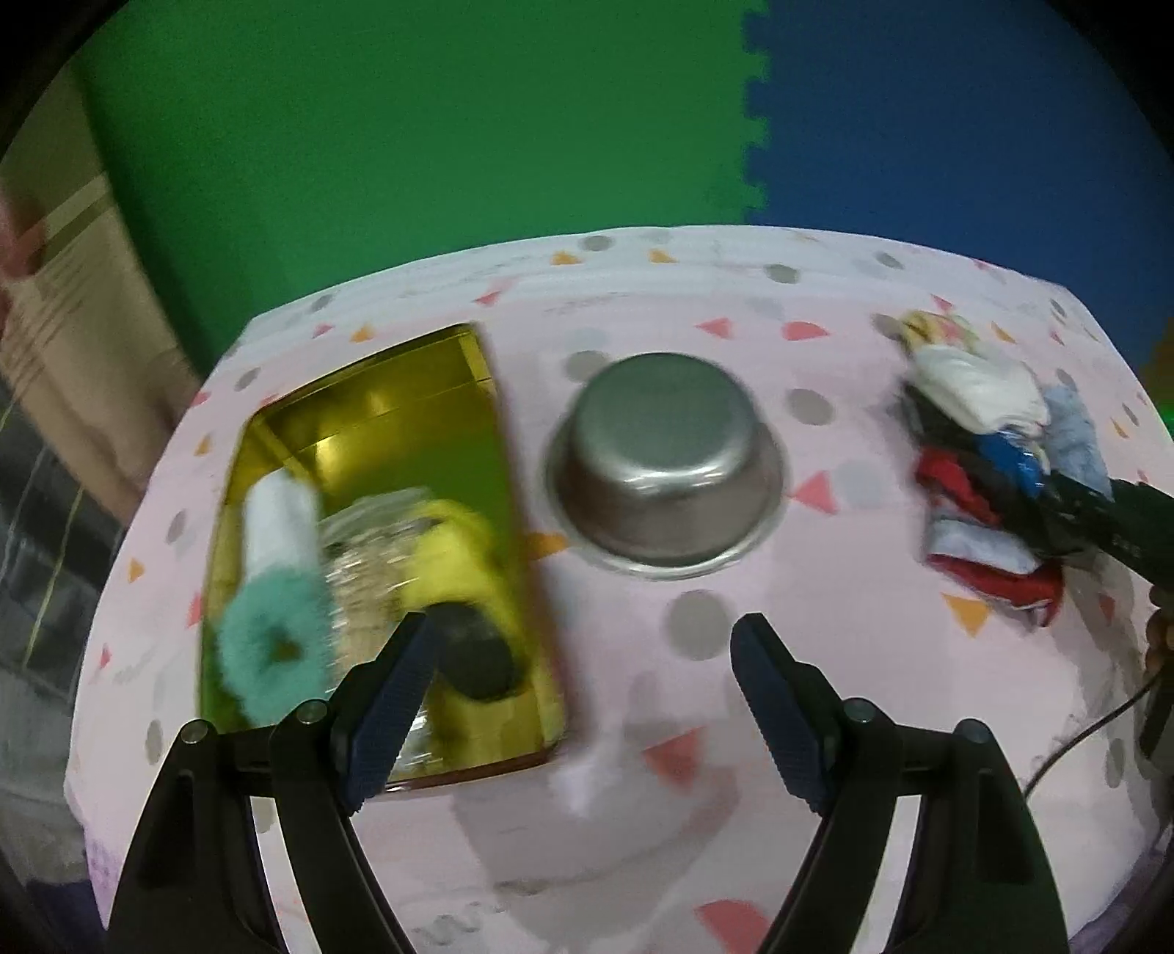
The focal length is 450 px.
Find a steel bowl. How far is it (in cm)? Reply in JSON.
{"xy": [666, 472], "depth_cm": 18.3}
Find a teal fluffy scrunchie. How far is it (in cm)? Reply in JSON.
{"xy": [283, 607], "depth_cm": 16.6}
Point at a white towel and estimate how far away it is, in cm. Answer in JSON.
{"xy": [279, 505], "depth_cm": 21.0}
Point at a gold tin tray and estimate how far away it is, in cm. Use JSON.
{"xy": [409, 415], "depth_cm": 27.9}
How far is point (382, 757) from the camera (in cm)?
7.2
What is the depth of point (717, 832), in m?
0.13
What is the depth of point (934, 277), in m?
0.31
